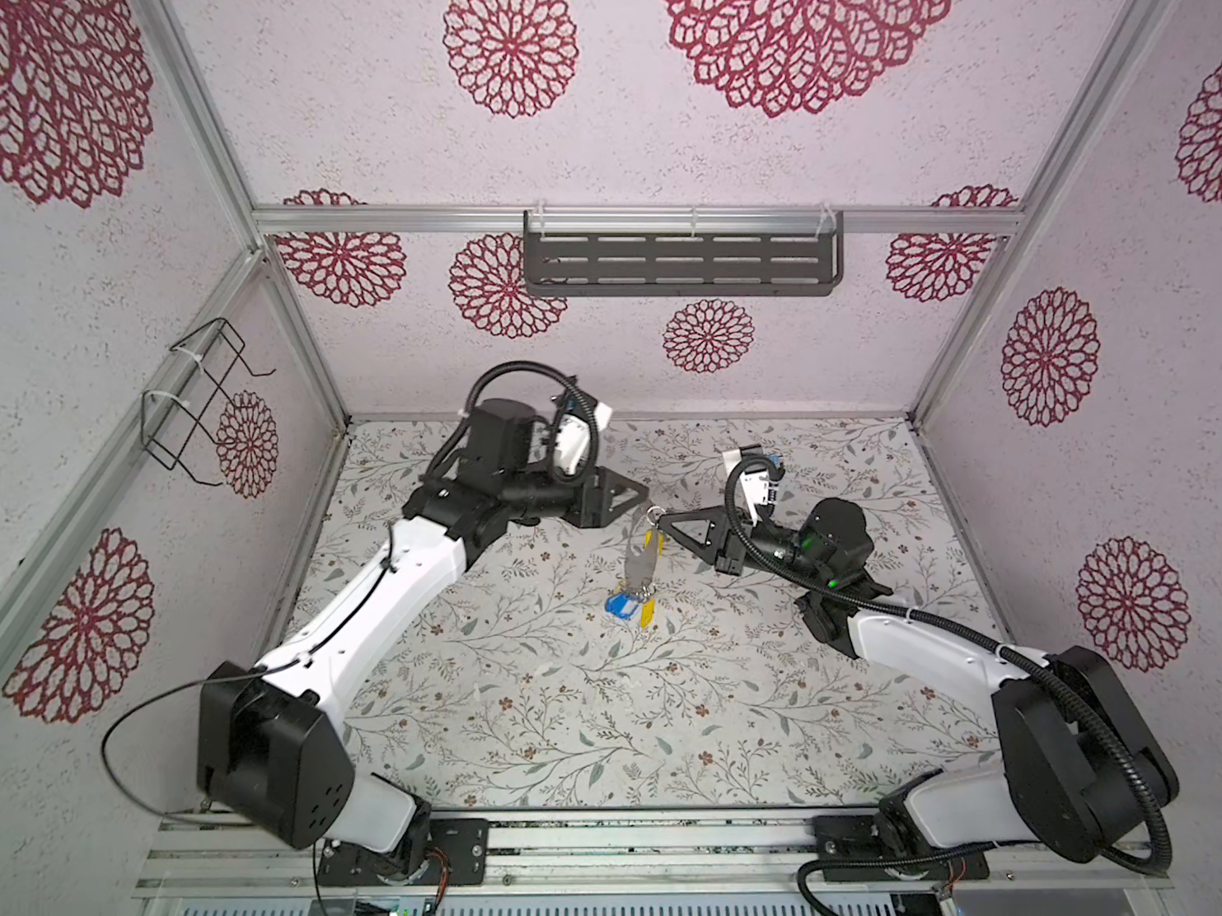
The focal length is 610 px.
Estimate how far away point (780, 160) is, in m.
0.897
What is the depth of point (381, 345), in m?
1.145
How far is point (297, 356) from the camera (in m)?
1.124
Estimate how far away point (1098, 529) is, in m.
0.842
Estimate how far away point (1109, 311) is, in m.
0.824
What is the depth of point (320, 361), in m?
1.152
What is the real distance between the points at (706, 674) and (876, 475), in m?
0.520
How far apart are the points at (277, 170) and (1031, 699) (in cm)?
109.9
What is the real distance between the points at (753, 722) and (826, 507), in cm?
38.3
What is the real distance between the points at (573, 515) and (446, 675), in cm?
39.0
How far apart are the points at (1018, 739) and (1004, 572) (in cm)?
69.7
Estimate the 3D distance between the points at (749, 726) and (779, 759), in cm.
5.6
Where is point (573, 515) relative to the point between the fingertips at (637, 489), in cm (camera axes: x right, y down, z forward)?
-7.5, 2.7, -6.8
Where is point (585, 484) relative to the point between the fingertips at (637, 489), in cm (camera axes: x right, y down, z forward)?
-6.0, -0.7, -9.2
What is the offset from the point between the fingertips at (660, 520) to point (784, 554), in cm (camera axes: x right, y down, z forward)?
13.6, 3.6, -4.3
